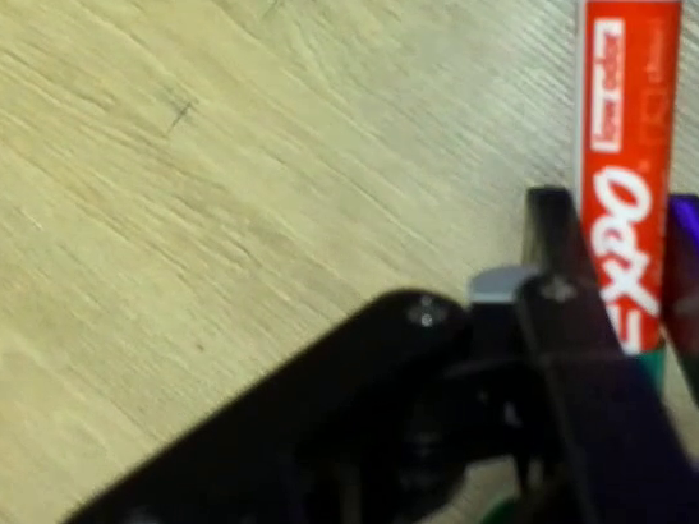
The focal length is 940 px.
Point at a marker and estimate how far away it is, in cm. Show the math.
Pixel: (630, 115)
Edges: (580, 118), (673, 123)
Apparent size = sqrt((673 - 580)**2 + (123 - 118)**2) = 93 px
Physical size ~ 1.6 cm
Depth = focal length * physical size / apparent size = 940 * 1.6 / 93 = 16.2 cm
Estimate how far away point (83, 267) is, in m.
0.412
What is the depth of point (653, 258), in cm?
16.3
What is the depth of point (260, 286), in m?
0.395
